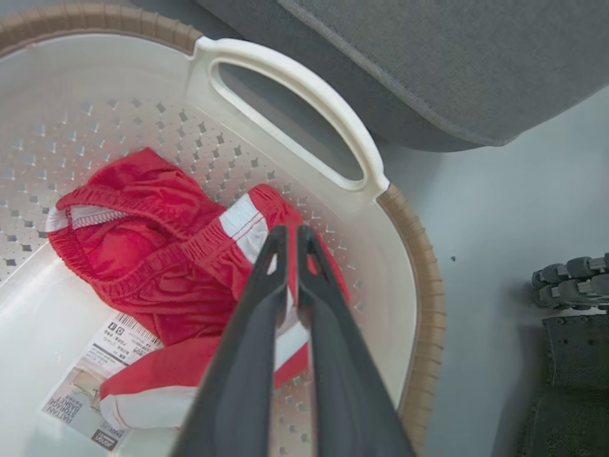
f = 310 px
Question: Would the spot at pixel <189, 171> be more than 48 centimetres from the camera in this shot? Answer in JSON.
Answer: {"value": false}

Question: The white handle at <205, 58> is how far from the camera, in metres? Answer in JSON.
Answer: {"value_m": 0.14}

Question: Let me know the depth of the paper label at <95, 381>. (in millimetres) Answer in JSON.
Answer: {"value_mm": 198}

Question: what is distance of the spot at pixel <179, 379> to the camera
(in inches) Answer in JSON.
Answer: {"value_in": 6}

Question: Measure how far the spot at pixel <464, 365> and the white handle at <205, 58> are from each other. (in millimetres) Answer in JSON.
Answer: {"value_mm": 378}

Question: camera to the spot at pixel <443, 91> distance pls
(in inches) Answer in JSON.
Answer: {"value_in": 9}

